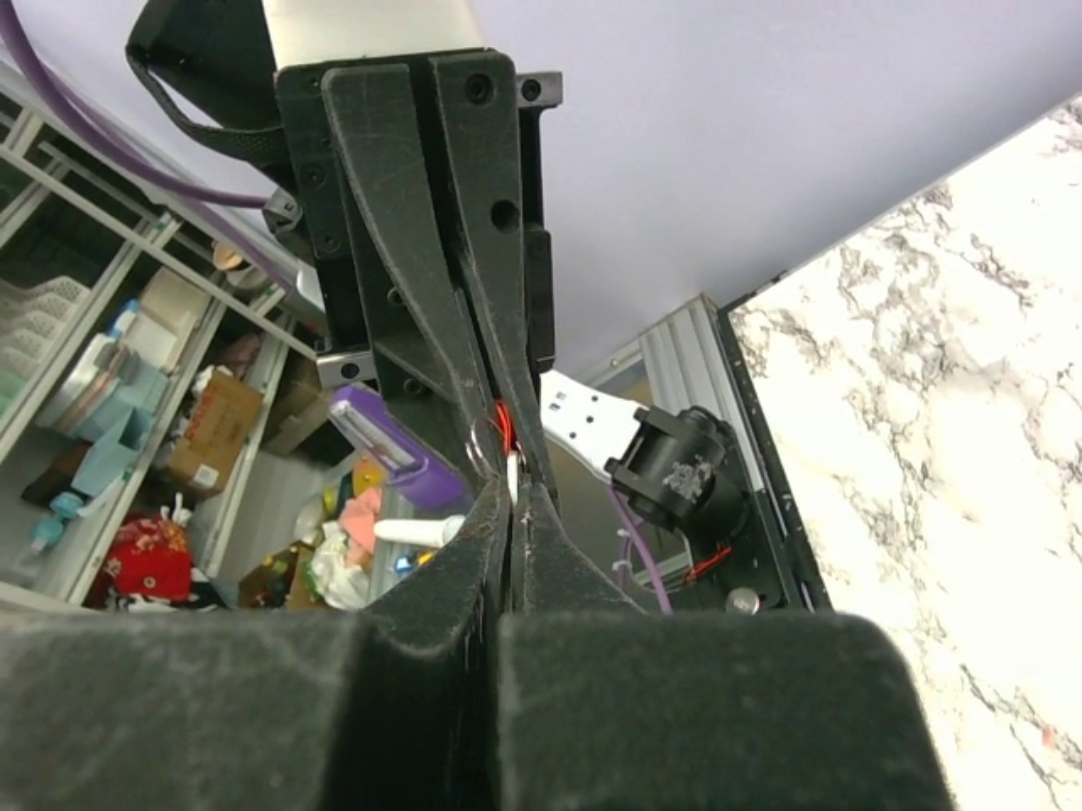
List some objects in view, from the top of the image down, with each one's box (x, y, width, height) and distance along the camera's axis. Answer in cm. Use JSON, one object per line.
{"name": "metal shelf rack", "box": [0, 98, 313, 514], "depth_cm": 226.3}
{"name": "white plastic basket", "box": [0, 277, 90, 44], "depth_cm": 216.1}
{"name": "white plastic basket", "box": [0, 311, 63, 30], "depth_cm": 207.5}
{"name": "white plastic basket", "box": [0, 329, 51, 34], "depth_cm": 200.8}
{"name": "white plastic basket", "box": [0, 346, 39, 36], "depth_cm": 194.1}
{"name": "cardboard box", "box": [162, 372, 100, 125], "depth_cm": 213.5}
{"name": "light blue container", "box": [73, 407, 77, 91], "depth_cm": 195.5}
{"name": "pink cloth", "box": [338, 487, 44, 77], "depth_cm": 206.5}
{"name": "white bottle", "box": [374, 515, 91, 34], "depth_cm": 83.4}
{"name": "white plastic bag", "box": [309, 524, 61, 88], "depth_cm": 196.1}
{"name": "cardboard box", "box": [238, 547, 60, 61], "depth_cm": 218.8}

